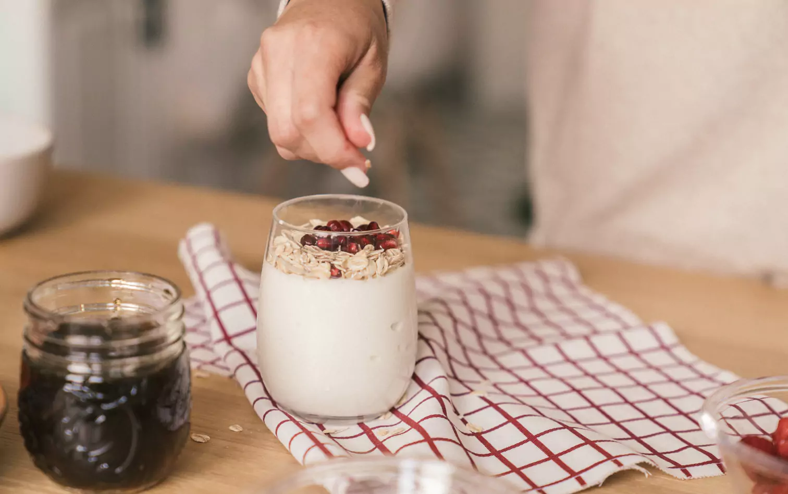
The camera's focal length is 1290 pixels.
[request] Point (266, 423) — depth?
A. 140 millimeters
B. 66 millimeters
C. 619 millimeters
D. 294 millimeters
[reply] C
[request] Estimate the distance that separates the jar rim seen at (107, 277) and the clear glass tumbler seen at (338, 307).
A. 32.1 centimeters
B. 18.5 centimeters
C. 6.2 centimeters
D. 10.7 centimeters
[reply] D
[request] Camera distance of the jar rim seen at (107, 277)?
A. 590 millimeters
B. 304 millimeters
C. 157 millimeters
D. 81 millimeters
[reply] A
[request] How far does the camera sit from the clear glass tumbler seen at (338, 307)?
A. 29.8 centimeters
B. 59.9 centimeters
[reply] B
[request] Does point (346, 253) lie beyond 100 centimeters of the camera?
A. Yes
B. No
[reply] B
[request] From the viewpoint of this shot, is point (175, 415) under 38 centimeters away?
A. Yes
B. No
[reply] B
